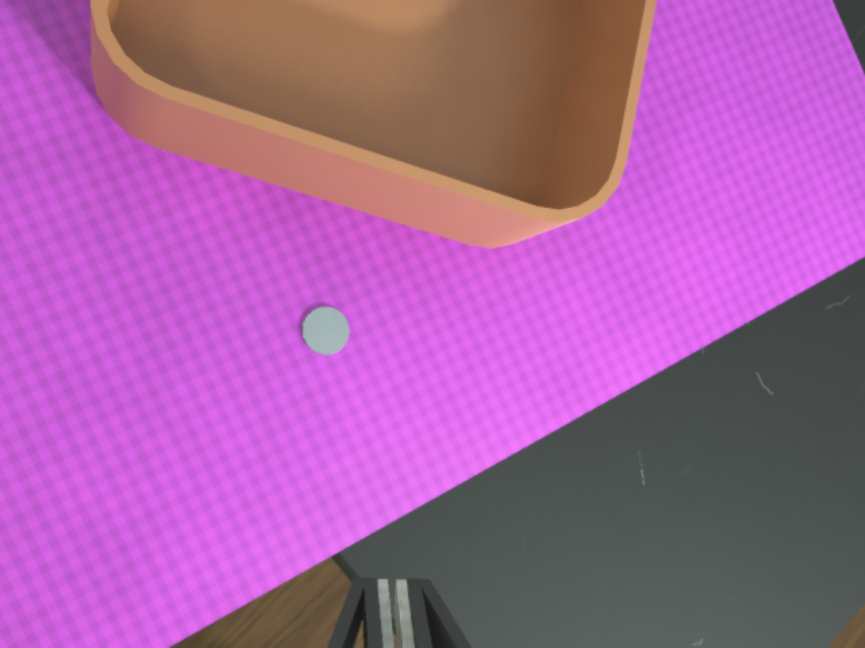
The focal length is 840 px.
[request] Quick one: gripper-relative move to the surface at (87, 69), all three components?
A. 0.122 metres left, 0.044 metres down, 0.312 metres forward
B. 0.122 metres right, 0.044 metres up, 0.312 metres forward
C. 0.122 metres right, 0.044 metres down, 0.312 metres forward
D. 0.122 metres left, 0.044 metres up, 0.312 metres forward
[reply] D. 0.122 metres left, 0.044 metres up, 0.312 metres forward
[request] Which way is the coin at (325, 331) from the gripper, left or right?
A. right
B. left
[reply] B. left
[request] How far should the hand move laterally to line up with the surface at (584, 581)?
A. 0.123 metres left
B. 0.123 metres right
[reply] B. 0.123 metres right
